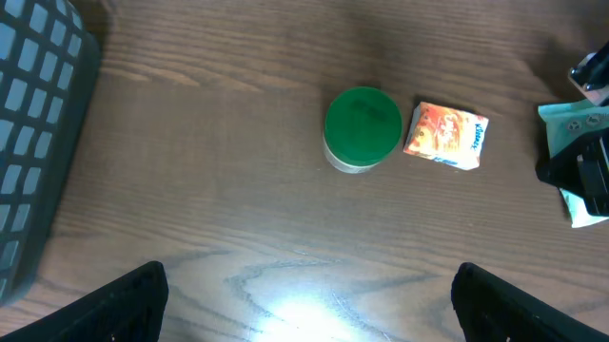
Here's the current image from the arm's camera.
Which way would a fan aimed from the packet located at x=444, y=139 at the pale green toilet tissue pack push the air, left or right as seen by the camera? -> Right
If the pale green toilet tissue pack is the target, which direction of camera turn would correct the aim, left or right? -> Right
